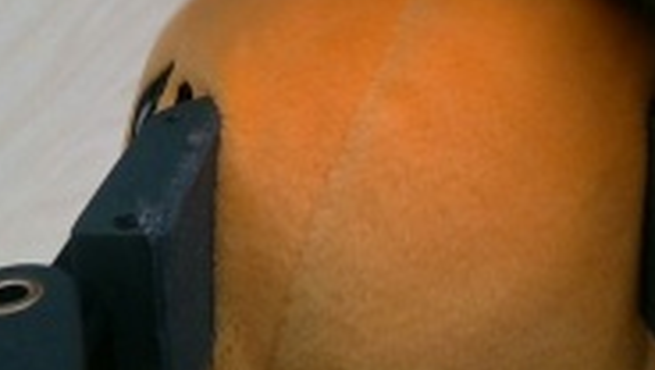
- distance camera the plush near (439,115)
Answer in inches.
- about 3.2in
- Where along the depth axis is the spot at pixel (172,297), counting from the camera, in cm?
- about 7.4cm
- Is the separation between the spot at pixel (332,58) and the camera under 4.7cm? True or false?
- false
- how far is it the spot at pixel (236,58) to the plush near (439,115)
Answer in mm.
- about 26mm
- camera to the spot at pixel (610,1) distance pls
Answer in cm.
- about 8.9cm
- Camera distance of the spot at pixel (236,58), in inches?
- about 3.6in
